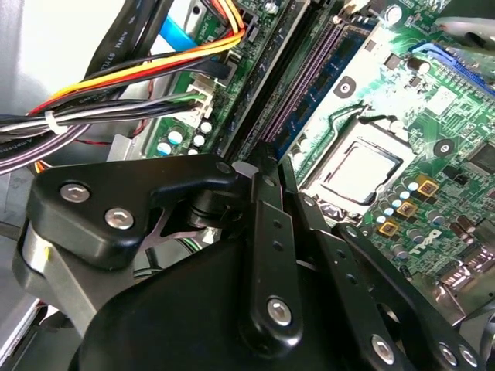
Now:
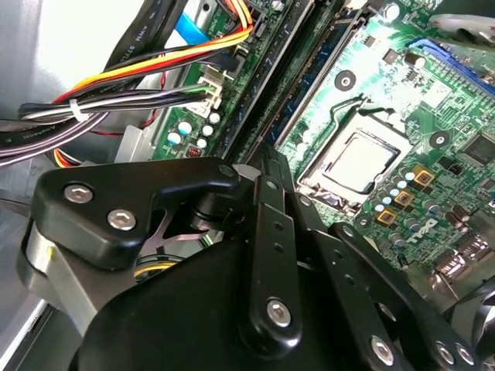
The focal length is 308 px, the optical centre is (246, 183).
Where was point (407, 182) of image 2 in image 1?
[411, 192]
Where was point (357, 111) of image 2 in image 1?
[357, 119]
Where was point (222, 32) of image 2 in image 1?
[213, 36]
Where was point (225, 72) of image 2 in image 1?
[216, 79]
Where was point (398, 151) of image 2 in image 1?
[401, 161]
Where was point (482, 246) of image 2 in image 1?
[488, 258]
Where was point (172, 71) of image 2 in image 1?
[160, 78]
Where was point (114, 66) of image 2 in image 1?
[94, 74]
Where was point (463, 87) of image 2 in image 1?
[469, 93]
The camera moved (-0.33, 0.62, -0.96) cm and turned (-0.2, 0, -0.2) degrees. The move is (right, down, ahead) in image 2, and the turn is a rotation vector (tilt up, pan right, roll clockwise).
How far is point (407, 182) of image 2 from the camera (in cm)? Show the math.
Same point in image 1: (411, 192)
Lens distortion: small
With the camera's turn undone = (411, 192) rotated by (0.2, 0, 0.2) degrees = (411, 191)
Parallax in y = 191 - 182 = 9 px, too small to triangulate
Depth by eye ~ 20.5 cm
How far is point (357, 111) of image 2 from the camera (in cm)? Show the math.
Same point in image 1: (357, 119)
Lens distortion: small
With the camera's turn undone = (357, 119) rotated by (0.2, 0, 0.2) degrees = (357, 118)
Parallax in y = 118 - 111 = 7 px, too small to triangulate
Depth by eye ~ 17.9 cm
